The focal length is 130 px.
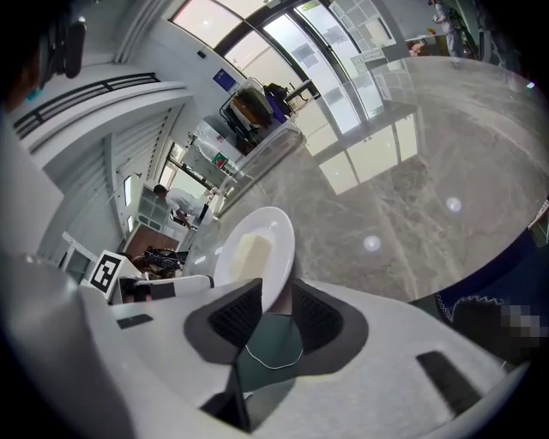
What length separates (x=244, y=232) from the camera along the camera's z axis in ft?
0.682

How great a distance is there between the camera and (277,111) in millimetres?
2131

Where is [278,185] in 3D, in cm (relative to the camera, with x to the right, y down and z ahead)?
(0.4, -5.1, 23.1)

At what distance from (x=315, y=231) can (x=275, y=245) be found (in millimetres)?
47

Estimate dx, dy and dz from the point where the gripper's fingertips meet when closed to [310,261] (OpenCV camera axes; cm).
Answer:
(3.9, -0.9, 0.7)

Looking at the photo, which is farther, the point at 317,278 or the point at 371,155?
the point at 371,155

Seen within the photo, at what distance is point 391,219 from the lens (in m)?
0.084

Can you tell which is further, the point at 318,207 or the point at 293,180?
the point at 293,180

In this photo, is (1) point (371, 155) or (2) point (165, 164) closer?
(1) point (371, 155)

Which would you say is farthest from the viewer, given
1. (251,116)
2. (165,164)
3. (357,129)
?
(165,164)

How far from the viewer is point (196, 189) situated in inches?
167.12

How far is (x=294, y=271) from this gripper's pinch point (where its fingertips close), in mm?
28

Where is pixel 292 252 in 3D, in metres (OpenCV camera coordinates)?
(0.015, 0.036, 0.115)

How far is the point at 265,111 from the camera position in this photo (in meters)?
2.158

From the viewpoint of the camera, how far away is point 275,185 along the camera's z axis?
9.36 inches

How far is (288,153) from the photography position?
0.933ft

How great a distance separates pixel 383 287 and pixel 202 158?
3.614m

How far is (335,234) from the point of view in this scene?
0.112m

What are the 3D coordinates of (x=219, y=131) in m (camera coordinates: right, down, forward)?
(-1.243, -1.789, 2.404)

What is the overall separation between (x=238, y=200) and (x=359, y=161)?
0.284m

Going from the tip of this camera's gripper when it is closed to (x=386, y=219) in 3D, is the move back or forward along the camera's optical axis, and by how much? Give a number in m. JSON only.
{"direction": "back", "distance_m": 0.020}

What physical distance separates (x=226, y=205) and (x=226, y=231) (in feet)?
0.357

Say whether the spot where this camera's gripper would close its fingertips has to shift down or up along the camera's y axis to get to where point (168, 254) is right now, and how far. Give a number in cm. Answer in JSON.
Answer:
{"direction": "down", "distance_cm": 50.6}

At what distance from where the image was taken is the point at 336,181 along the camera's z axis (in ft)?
0.476

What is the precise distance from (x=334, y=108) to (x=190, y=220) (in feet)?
8.119

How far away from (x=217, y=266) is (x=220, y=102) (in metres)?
3.391

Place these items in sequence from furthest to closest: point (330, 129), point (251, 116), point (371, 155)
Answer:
1. point (251, 116)
2. point (330, 129)
3. point (371, 155)
